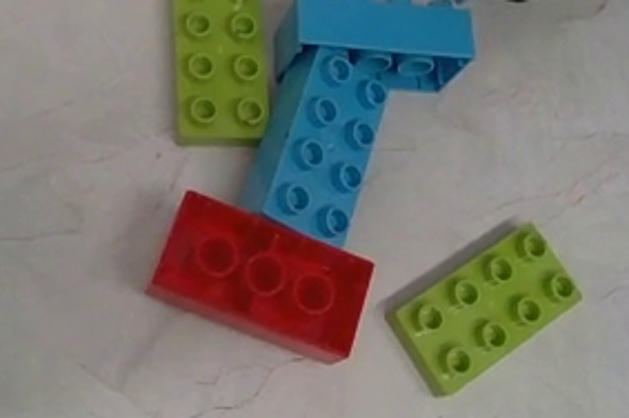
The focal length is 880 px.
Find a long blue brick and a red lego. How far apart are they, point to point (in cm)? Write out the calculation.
Long blue brick: at (314, 154), depth ≈ 28.1 cm
Red lego: at (236, 267), depth ≈ 26.8 cm
Difference across the image ≈ 4.3 cm
Depth difference = 28.1 - 26.8 = 1.3 cm
Straight-line distance = √(difference across the image² + depth difference²) = √(4.3² + 1.3²) = 4.5 cm
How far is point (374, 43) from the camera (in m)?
0.29
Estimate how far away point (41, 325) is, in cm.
27.0
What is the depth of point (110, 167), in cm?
29.2
